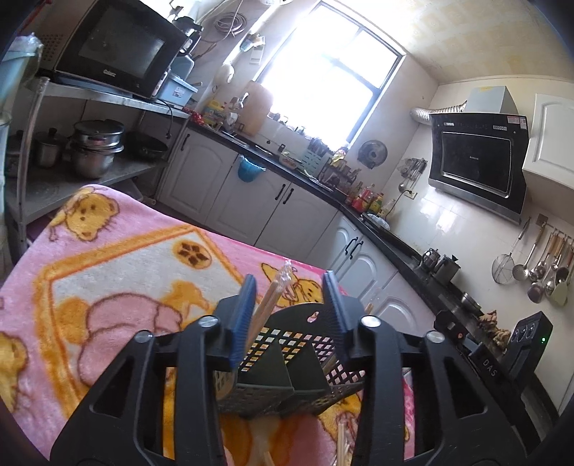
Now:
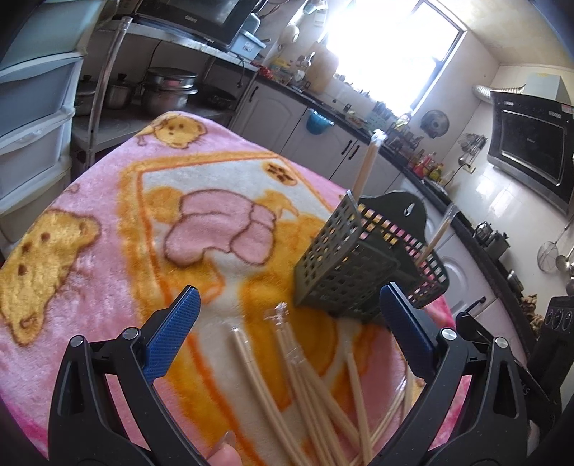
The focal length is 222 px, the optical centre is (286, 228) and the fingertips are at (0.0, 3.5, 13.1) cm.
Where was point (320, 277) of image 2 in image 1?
[215, 401]
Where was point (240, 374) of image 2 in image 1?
out of view
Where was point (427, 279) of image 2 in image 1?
[336, 384]
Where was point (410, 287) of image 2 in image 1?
[319, 395]
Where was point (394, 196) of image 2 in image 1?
[295, 308]
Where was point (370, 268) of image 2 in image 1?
[263, 394]
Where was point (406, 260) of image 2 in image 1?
[311, 369]
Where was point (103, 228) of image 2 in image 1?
[29, 351]
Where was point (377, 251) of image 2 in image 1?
[263, 386]
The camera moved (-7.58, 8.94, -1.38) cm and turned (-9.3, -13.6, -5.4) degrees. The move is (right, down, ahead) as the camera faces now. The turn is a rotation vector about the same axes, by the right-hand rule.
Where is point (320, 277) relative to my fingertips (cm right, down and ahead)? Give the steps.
Same point in image 1: (215, 401)
Lens distortion: too large to triangulate
Estimated depth ≈ 21.4 cm
Right of the camera ≈ 3.3 cm
Down from the camera ≈ 4.9 cm
Offset = (right, down, depth) - fingertips = (3.3, 4.9, 21.4) - (0.0, 3.5, 13.1) = (3.3, 1.4, 8.3) cm
Would the fingertips close on that exact spot? no
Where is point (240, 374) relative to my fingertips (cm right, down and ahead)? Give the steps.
Same point in image 1: out of view, so can't triangulate
Estimated depth ≈ 15.0 cm
Right of the camera ≈ -3.7 cm
Down from the camera ≈ 11.9 cm
Offset = (right, down, depth) - fingertips = (-3.7, 11.9, 15.0) - (0.0, 3.5, 13.1) = (-3.7, 8.4, 1.9) cm
Would the fingertips close on that exact spot? no
